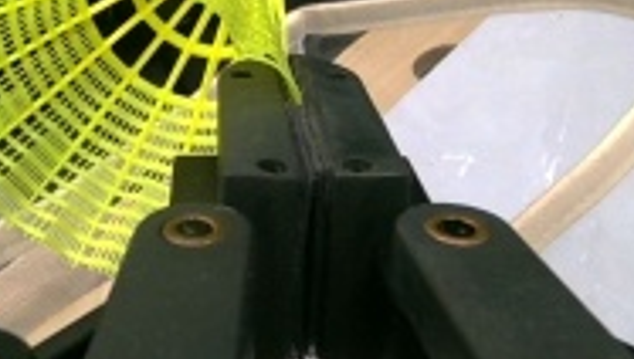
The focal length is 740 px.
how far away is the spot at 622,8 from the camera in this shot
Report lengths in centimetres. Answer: 22.3 cm
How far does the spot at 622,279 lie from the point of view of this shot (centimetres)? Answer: 37.8 cm
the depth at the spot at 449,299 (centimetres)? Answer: 6.8 cm
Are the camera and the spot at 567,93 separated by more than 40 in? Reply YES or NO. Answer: NO
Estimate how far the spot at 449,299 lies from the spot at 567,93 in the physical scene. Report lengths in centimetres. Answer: 44.3 cm
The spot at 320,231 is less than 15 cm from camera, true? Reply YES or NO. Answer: YES
